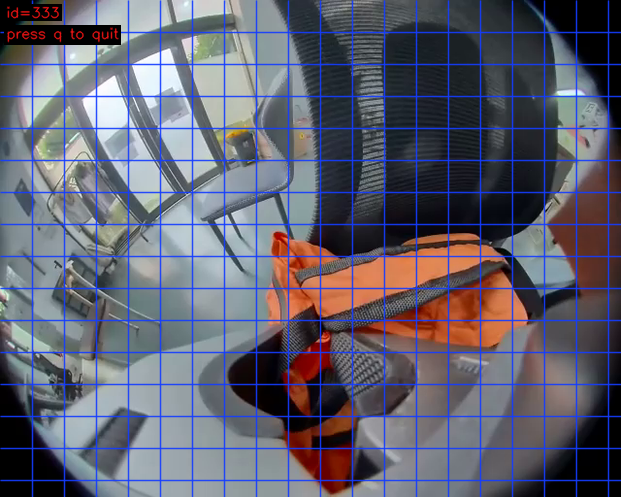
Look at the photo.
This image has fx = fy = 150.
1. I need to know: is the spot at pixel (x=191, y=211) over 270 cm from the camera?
nope
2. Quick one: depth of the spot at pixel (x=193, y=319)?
66.9 cm
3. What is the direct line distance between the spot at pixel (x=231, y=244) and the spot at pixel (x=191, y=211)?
112.5 cm
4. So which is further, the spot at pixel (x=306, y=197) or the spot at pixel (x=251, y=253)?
the spot at pixel (x=306, y=197)
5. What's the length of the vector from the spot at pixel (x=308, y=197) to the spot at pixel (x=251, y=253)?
67.5 cm
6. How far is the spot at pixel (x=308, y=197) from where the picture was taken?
123.3 cm
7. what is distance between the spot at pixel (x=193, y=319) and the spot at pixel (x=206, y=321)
10.5 cm
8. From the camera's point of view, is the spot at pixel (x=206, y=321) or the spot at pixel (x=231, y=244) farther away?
the spot at pixel (x=231, y=244)
